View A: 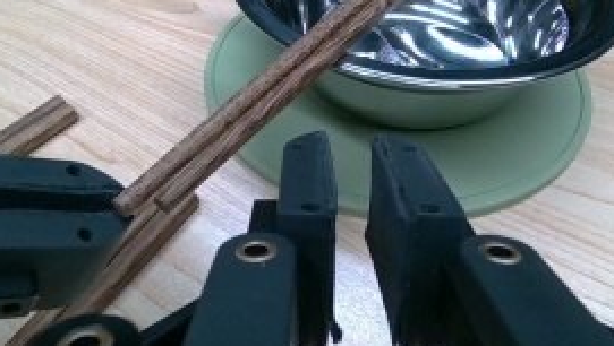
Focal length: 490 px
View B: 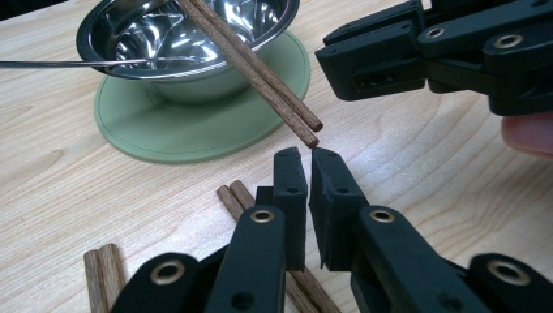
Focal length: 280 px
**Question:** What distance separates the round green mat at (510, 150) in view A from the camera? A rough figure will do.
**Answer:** approximately 7 inches

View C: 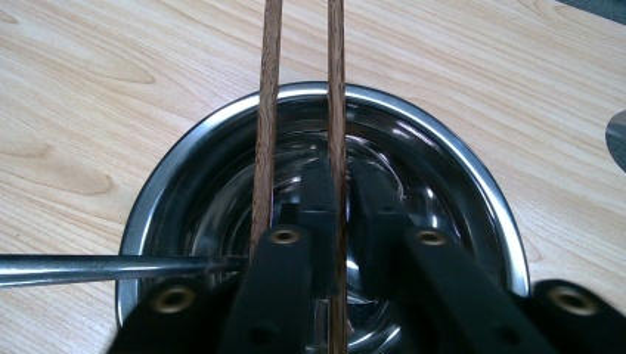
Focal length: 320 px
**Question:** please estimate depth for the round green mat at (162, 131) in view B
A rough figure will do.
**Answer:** approximately 7 inches

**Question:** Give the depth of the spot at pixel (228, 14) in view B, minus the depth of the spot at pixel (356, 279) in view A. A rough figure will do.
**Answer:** 3 inches

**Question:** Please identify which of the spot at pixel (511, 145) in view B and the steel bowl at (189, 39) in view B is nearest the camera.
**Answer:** the spot at pixel (511, 145) in view B

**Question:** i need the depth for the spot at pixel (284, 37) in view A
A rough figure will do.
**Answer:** approximately 6 inches

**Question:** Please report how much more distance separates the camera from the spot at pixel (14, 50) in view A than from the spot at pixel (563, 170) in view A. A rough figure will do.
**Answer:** approximately 2 inches

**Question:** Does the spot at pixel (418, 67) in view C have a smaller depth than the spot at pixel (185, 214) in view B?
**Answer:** no

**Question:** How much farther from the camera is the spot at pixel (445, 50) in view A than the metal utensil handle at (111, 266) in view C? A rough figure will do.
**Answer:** 4 inches

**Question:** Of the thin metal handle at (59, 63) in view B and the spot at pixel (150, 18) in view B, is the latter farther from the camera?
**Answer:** yes

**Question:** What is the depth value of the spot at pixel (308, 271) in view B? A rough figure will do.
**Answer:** approximately 5 inches

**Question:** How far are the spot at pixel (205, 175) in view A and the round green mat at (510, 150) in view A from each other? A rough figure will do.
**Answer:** approximately 5 inches

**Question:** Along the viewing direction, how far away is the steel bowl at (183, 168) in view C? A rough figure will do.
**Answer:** approximately 5 inches

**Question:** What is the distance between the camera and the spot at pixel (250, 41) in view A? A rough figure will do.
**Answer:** approximately 9 inches

